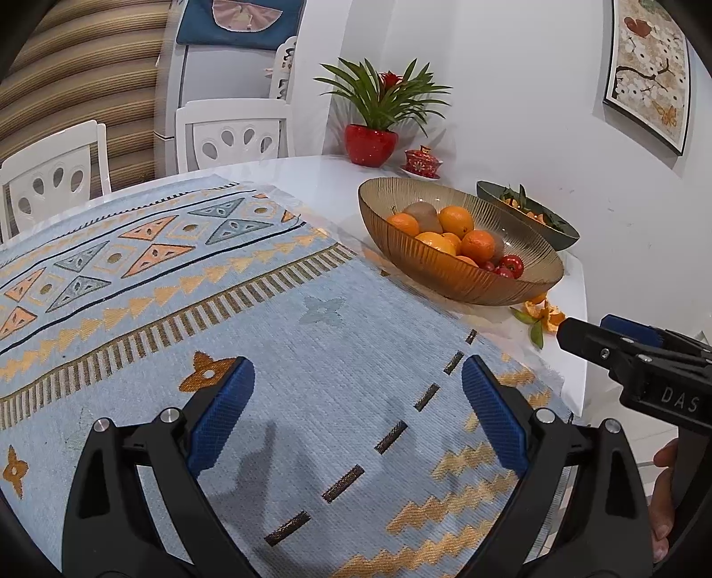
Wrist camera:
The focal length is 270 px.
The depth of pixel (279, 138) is 72.4 cm.
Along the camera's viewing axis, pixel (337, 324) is 20.8 cm out.
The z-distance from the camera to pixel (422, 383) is 17.5 cm.
